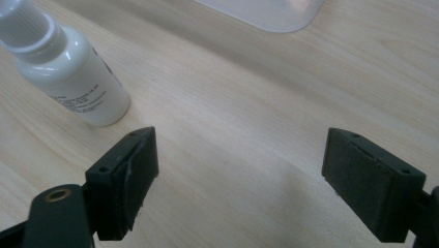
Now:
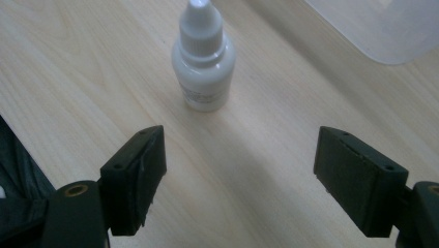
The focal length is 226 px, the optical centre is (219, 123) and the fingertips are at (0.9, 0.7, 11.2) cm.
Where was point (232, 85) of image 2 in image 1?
[131, 91]
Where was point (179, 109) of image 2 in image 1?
[79, 130]
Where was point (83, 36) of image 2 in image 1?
out of view
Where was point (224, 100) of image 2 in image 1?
[124, 108]
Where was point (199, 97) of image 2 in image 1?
[73, 104]
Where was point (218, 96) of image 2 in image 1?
[98, 98]
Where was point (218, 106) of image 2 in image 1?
[119, 116]
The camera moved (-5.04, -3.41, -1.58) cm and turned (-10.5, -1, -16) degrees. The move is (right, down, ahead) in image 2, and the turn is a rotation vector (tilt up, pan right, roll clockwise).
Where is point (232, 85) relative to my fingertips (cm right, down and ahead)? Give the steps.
Same point in image 1: (131, 91)
Lens distortion: small
Without the rotation = (131, 91) rotated by (10.5, 1, 16) degrees = (150, 24)
Disparity in x = 150 - 232 = -82 px
Pixels from centre = 150 - 219 = -69 px
Depth = (focal length * move right - pixels from centre * move ahead) / disparity = (226 * (-5.04) - (-69) * (-1.58)) / (-82) = (-1139.04 - 109.02) / (-82) = -1248.06 / (-82) = 15.2 cm
Right of the camera = (x - centre x) * depth / focal length = (232 - 219) * 15.2 / 226 = 0.9 cm
Down from the camera = (y - centre y) * depth / focal length = (85 - 123) * 15.2 / 226 = -2.6 cm
Offset = (right, down, depth) - fingertips = (0.9, -2.6, 15.2) - (0.9, 0.7, 11.2) = (0.0, -3.3, 4.0) cm
Between the fingers? no
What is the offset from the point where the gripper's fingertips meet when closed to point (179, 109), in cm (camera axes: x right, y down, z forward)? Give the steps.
Same point in image 1: (79, 130)
Lens distortion: small
Without the rotation = (79, 130) rotated by (10.5, 1, 16) degrees = (90, 50)
Disparity in x = 90 - 179 = -89 px
Pixels from centre = 90 - 219 = -129 px
Depth = (focal length * move right - pixels from centre * move ahead) / disparity = (226 * (-5.04) - (-129) * (-1.58)) / (-89) = (-1139.04 - 203.82) / (-89) = -1342.86 / (-89) = 15.1 cm
Right of the camera = (x - centre x) * depth / focal length = (179 - 219) * 15.1 / 226 = -2.7 cm
Down from the camera = (y - centre y) * depth / focal length = (109 - 123) * 15.1 / 226 = -0.9 cm
Offset = (right, down, depth) - fingertips = (-2.7, -0.9, 15.1) - (0.9, 0.7, 11.2) = (-3.6, -1.6, 3.9) cm
Between the fingers? no
